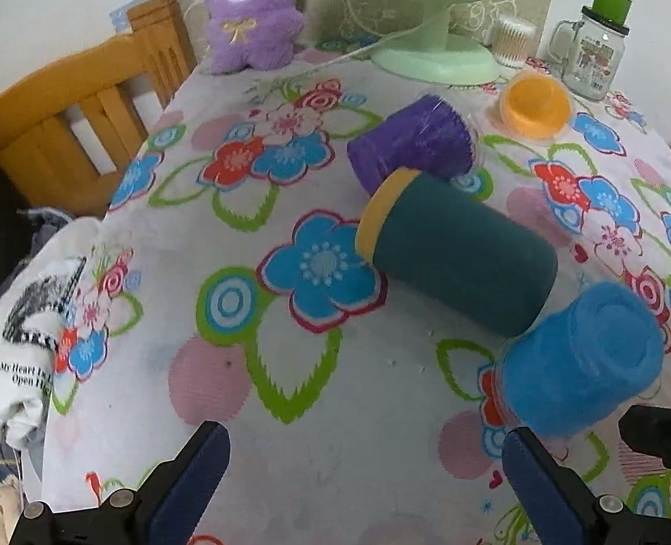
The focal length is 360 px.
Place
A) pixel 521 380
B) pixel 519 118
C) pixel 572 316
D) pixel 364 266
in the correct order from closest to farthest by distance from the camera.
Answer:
1. pixel 572 316
2. pixel 521 380
3. pixel 364 266
4. pixel 519 118

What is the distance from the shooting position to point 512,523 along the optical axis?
5.40 inches

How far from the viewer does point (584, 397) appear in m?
0.116

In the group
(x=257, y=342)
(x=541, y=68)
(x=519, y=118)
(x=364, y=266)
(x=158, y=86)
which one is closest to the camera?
(x=257, y=342)

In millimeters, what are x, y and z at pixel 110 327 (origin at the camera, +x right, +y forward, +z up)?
(-169, 225, -34)

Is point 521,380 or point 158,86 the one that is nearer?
point 521,380

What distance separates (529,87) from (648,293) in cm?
22.2

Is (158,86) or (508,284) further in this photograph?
(158,86)

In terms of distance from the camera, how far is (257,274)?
0.237 meters

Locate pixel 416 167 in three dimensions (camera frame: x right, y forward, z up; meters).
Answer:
(0.052, 0.225, 0.071)

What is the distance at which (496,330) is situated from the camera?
18.3cm

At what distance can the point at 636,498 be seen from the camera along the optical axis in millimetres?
127

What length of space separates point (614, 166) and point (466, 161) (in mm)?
224

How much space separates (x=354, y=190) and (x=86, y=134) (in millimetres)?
644

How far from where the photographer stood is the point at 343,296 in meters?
0.222

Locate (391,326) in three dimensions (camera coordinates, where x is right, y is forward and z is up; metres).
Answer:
(0.033, 0.208, -0.032)

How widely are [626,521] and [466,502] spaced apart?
12.3 centimetres

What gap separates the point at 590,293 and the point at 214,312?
8.45 inches

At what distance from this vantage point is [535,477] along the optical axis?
75 millimetres

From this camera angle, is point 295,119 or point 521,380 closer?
point 521,380

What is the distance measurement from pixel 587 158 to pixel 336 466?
37.6 cm

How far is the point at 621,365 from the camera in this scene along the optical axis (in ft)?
0.344

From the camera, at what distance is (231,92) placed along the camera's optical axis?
0.395 metres
